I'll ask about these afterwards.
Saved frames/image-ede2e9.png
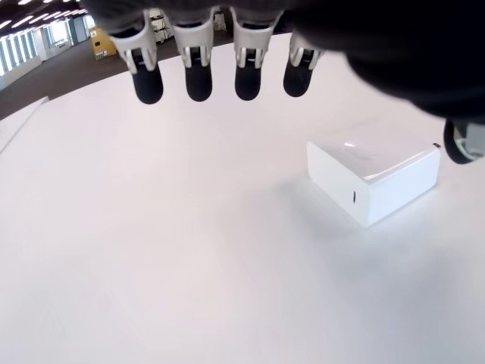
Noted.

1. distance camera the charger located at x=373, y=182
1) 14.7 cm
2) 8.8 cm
1) 14.7 cm
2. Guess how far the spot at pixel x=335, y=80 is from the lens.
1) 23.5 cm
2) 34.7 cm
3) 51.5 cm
2) 34.7 cm
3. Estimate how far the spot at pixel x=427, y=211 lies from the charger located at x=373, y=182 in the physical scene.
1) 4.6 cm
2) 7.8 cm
1) 4.6 cm
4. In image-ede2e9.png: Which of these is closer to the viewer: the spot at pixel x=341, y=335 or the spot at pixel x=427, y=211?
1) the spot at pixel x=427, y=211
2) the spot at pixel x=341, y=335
2) the spot at pixel x=341, y=335
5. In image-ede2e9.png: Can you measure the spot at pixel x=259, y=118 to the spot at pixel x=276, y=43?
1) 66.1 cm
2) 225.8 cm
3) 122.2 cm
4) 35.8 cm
4) 35.8 cm
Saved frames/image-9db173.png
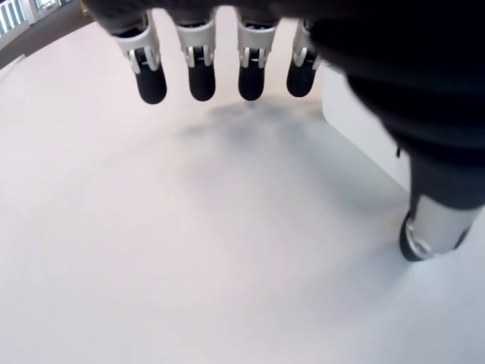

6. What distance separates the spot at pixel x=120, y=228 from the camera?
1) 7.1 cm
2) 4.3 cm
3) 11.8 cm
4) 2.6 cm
3) 11.8 cm
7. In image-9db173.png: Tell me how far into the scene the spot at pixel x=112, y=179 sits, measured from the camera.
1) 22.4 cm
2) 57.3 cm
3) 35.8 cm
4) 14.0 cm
4) 14.0 cm
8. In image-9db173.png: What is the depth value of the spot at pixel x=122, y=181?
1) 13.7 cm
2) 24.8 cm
1) 13.7 cm
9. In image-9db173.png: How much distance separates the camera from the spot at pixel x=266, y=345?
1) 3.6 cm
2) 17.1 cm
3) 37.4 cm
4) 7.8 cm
4) 7.8 cm
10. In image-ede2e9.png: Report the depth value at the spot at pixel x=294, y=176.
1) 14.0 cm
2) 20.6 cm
2) 20.6 cm
